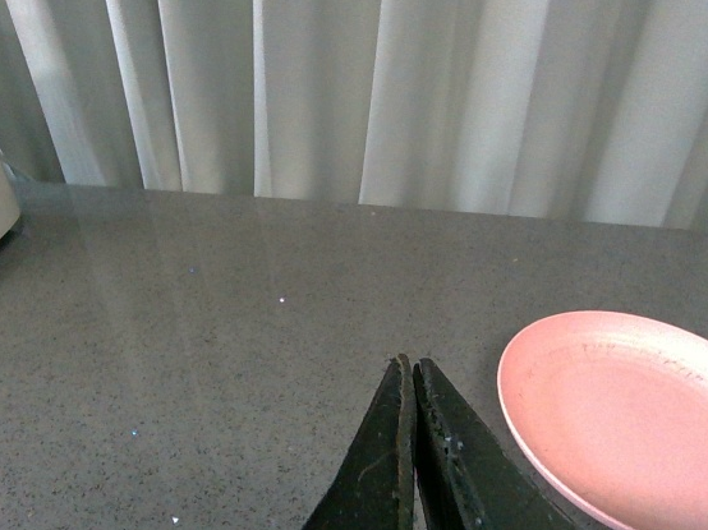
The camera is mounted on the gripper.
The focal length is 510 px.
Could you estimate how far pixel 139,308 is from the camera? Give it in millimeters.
Around 525 millimeters
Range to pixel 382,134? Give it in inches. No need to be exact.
Around 26 inches
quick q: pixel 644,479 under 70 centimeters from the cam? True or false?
True
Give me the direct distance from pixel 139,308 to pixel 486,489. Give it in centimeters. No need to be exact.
Around 52 centimeters
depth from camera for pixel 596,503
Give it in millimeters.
Around 332 millimeters
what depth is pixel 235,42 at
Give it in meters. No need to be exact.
Around 0.66 meters
